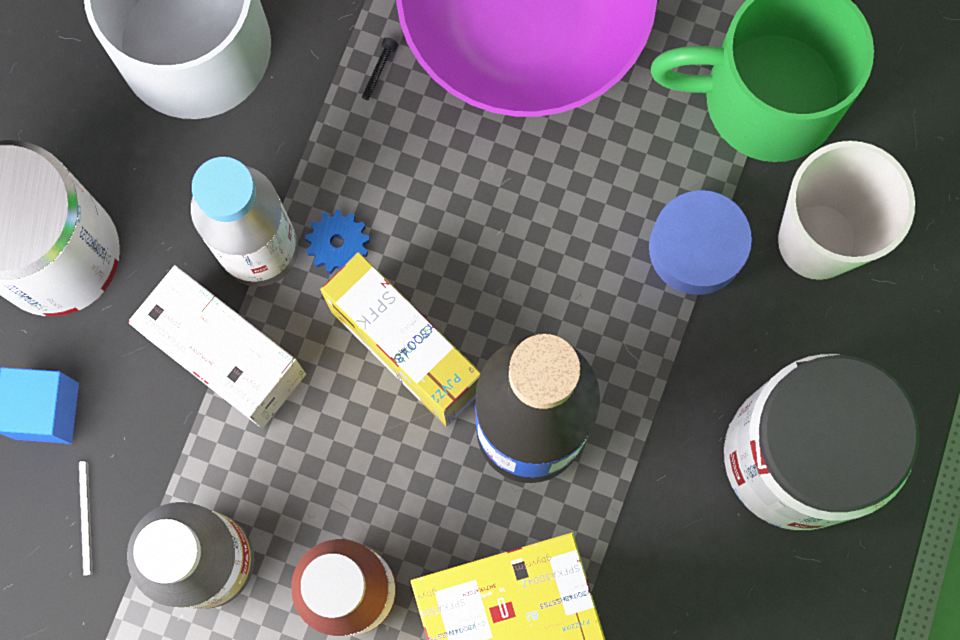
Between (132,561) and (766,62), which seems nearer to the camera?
(132,561)

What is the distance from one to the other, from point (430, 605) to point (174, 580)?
0.150 m

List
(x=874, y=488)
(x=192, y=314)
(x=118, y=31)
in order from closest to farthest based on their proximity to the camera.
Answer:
(x=874, y=488), (x=192, y=314), (x=118, y=31)

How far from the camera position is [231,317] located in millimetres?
902

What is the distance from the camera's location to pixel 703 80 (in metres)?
0.957

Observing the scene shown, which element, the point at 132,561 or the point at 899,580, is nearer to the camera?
the point at 132,561

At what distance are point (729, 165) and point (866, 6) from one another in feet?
0.420

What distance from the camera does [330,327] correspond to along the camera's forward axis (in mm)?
958

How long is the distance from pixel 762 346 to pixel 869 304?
6.6 cm

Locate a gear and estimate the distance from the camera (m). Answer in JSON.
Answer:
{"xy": [329, 233], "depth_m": 0.960}

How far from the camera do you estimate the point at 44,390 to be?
90.9 cm

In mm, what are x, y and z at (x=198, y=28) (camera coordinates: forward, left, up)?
(987, 165, 171)

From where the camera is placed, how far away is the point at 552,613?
726 millimetres

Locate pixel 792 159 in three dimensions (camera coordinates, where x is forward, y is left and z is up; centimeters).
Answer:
(97.4, -18.1, 9.3)

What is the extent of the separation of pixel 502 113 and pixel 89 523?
0.324 metres

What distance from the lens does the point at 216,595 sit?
2.825 ft

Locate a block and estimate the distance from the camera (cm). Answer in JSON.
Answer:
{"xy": [37, 405], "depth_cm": 90.7}

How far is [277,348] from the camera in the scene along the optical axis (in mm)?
899

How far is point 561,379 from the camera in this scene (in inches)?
28.31
